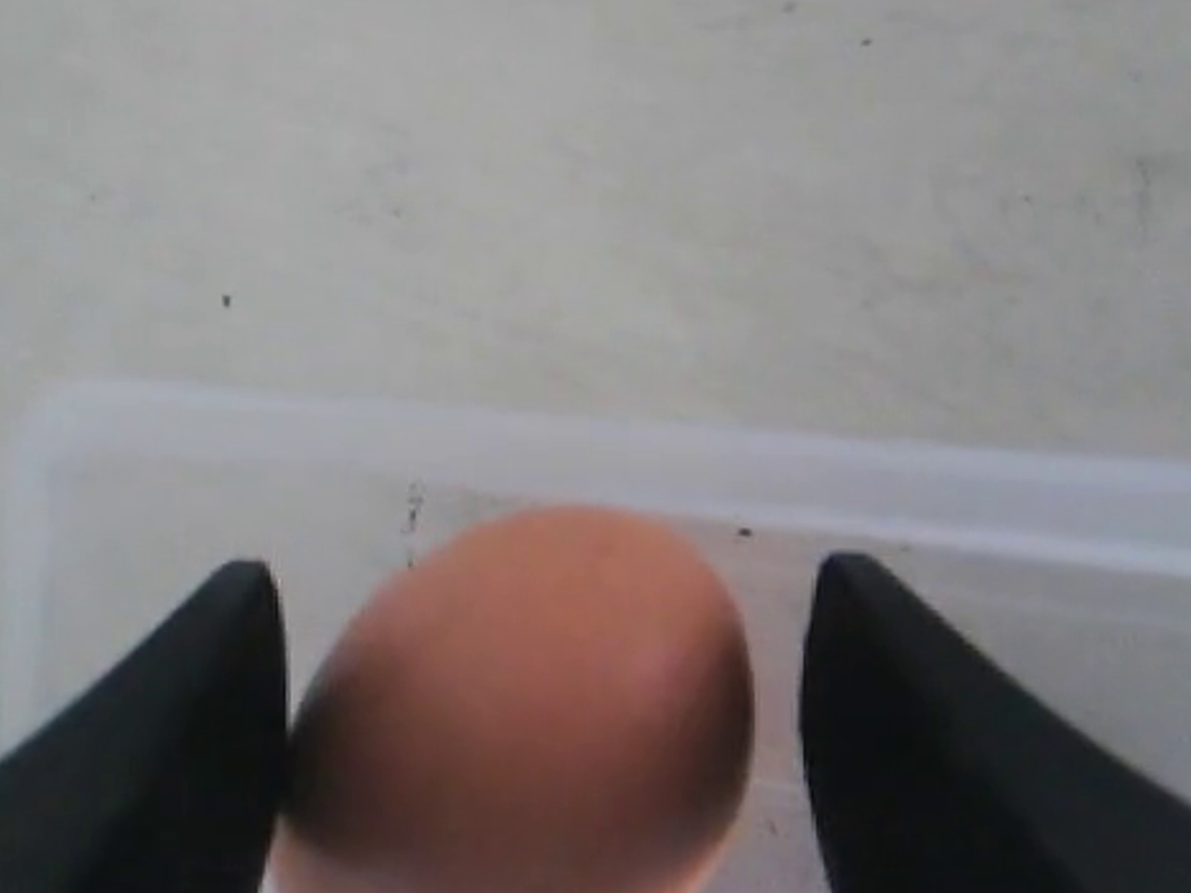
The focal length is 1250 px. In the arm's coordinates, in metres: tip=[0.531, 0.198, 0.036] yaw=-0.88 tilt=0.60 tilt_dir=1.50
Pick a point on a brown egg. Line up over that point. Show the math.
Brown egg: pixel (521, 738)
Spot straight below the gripper: (539, 645)
Gap right in the picture ≈ 0.005 m
Gap up in the picture ≈ -0.004 m
Picture right, in the arm's axes = (cos(yaw), sin(yaw)) = (cos(-0.88), sin(-0.88)) = (0.637, -0.771)
Picture up, in the arm's axes = (-sin(yaw), cos(yaw)) = (0.771, 0.637)
Move = gap right × picture right + gap up × picture up = 0.005 × (0.637, -0.771) + (-0.004) × (0.771, 0.637) = (0.000, -0.006) m
Target = tip + move = (0.531, 0.198) + (0.000, -0.006) = (0.531, 0.192) m
Length of the move = √(0.000² + (-0.006)²) = 0.006 m
Lined up before the move (within 0.02 m)? 0.006 < 0.02, so yes
